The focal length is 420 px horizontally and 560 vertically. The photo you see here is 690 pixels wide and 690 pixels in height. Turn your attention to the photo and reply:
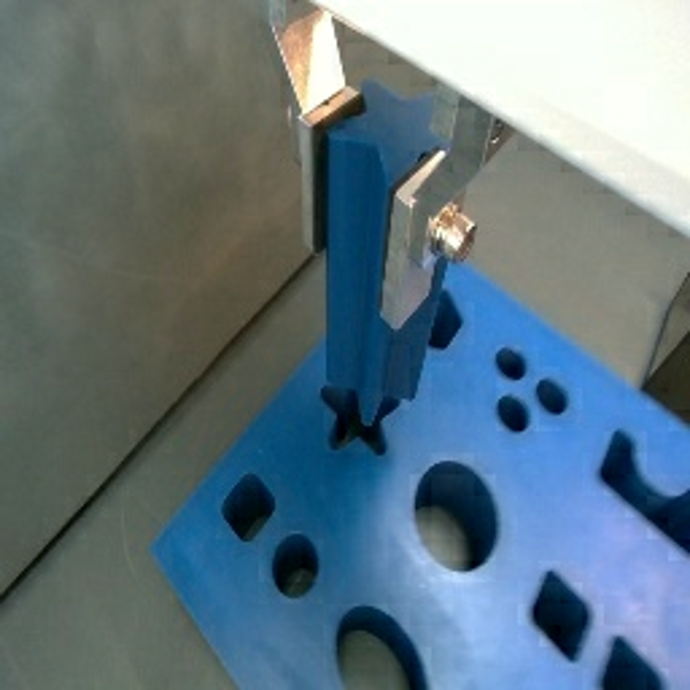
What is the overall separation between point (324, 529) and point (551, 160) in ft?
1.249

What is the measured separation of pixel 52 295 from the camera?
24.8cm

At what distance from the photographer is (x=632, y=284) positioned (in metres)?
0.354

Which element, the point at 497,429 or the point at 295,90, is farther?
the point at 497,429

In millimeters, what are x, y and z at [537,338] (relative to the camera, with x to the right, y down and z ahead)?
(127, -5, 265)

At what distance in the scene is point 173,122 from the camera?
11.35 inches

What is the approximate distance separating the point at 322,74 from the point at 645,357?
313 millimetres

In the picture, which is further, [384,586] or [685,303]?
[685,303]

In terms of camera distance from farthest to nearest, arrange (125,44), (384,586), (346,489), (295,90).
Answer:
1. (125,44)
2. (346,489)
3. (384,586)
4. (295,90)

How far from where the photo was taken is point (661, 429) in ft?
0.779

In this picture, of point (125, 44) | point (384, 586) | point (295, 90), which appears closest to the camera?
point (295, 90)

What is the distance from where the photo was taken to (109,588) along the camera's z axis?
24.5 centimetres

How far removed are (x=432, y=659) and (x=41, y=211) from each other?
10.86 inches

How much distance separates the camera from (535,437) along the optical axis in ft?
0.769

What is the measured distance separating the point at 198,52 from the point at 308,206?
215 millimetres

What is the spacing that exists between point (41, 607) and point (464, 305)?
0.945 ft

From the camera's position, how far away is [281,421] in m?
0.239

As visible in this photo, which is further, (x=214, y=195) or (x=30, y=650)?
(x=214, y=195)

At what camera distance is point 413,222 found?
0.114 meters

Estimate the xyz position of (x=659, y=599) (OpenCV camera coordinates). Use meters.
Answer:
(0.152, 0.089, 0.197)

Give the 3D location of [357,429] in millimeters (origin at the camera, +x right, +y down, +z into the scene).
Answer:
(12, 37, 257)

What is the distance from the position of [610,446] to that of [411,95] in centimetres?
30.4

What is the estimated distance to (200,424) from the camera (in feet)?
0.960
